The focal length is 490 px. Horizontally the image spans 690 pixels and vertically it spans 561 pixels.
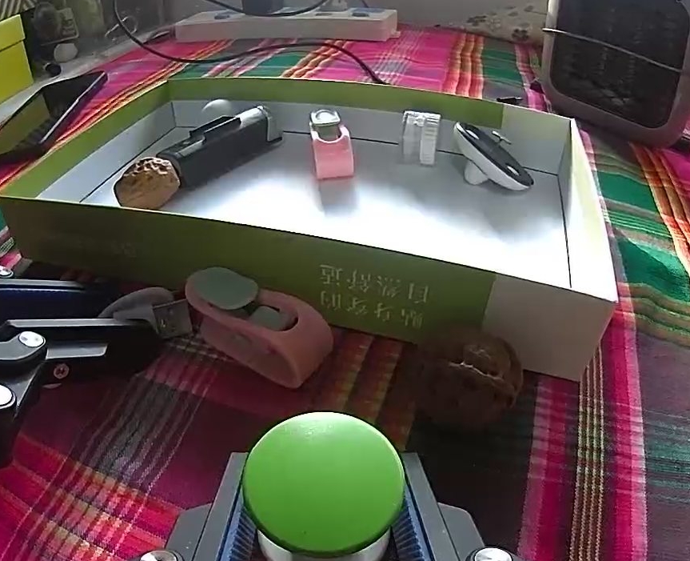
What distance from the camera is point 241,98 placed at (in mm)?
272

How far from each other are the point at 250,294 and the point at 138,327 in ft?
0.12

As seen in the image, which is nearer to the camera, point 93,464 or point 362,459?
point 362,459

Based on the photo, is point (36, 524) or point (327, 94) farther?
point (327, 94)

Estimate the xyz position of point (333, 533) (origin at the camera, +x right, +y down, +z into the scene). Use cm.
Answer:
(-0.2, 4.7, 8.4)

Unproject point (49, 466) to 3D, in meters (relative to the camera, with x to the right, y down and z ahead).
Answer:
(-0.089, 0.054, 0.121)

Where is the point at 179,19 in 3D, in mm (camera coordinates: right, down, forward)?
(-251, -421, 671)

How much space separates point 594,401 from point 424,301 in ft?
0.21

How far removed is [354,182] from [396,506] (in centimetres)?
17.1

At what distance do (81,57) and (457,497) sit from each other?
0.68 m

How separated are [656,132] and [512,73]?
0.534 feet

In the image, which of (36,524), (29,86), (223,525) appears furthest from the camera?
(29,86)

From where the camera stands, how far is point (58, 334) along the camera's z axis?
4.82 inches

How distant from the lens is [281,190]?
229mm

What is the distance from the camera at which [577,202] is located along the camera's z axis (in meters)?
0.19

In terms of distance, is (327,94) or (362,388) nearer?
(362,388)

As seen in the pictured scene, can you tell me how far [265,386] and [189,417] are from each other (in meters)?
0.03

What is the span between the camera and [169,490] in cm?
11.9

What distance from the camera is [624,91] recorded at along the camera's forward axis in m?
0.28

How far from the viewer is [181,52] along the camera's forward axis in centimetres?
48.1

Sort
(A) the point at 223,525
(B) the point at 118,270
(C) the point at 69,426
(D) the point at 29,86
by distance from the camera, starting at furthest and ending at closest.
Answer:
(D) the point at 29,86
(B) the point at 118,270
(C) the point at 69,426
(A) the point at 223,525

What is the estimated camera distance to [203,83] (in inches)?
10.73

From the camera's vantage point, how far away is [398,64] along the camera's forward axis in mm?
396
